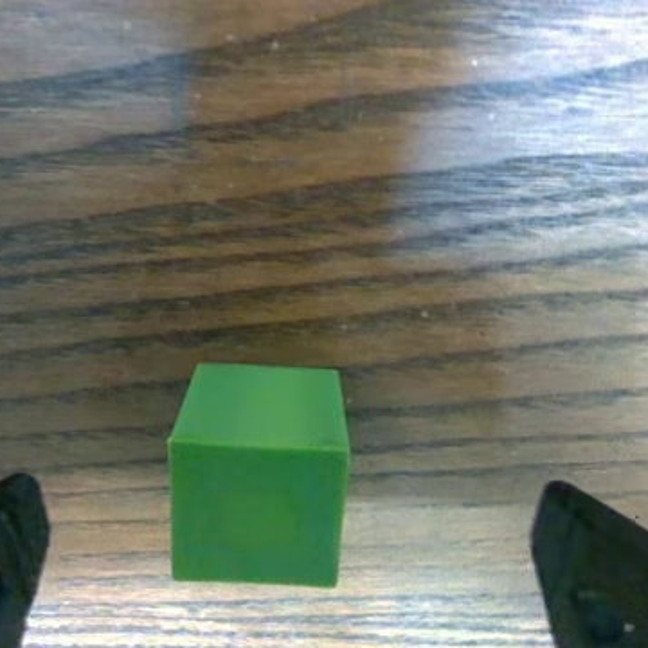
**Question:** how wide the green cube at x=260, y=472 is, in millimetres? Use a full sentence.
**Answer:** Measured across, the green cube at x=260, y=472 comes to 26 millimetres.

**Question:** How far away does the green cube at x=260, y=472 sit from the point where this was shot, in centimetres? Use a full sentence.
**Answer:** In camera coordinates, the green cube at x=260, y=472 has a depth of 8.4 centimetres.

